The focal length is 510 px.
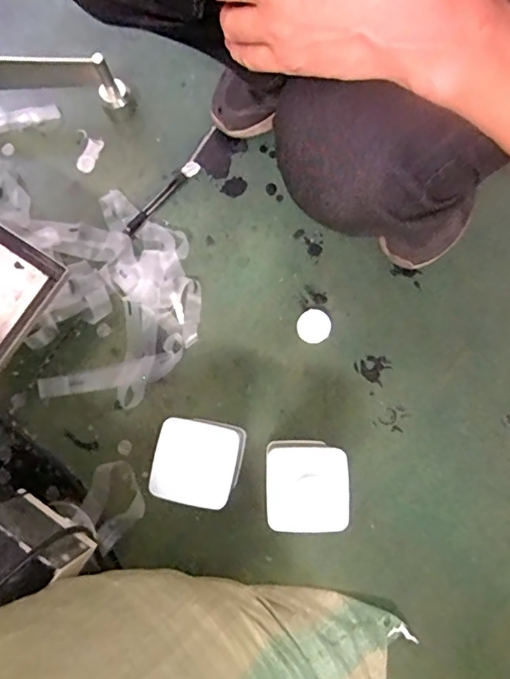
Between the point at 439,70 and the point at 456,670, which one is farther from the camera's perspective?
the point at 456,670

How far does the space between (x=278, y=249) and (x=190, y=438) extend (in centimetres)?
32.8

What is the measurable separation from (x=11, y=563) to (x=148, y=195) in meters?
0.500

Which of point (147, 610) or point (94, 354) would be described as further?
point (94, 354)

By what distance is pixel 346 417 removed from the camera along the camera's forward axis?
2.209 ft

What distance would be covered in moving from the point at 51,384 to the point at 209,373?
0.216 metres

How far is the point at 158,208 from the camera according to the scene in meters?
0.730

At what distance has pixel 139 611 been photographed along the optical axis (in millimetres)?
439

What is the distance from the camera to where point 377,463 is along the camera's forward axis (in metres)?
0.664

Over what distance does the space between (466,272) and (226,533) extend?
1.586ft

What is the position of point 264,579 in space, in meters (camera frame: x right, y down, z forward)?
(0.013, 0.308, 0.648)

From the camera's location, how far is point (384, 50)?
26.8 centimetres

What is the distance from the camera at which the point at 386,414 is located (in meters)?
0.674

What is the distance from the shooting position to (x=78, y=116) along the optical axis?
75.8 centimetres

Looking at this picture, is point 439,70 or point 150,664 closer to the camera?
point 439,70

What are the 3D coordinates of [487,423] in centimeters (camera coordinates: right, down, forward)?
(31.1, 11.2, 67.5)

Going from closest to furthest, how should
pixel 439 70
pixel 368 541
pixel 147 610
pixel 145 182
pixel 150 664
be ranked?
pixel 439 70 < pixel 150 664 < pixel 147 610 < pixel 368 541 < pixel 145 182

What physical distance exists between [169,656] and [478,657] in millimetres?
436

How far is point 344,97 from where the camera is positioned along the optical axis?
31.1cm

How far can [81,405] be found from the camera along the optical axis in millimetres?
688

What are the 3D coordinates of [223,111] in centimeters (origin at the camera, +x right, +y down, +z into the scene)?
(-4.5, -32.0, 70.9)

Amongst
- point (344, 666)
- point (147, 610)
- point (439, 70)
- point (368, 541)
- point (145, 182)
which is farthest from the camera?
point (145, 182)

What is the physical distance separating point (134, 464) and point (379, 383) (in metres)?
0.344
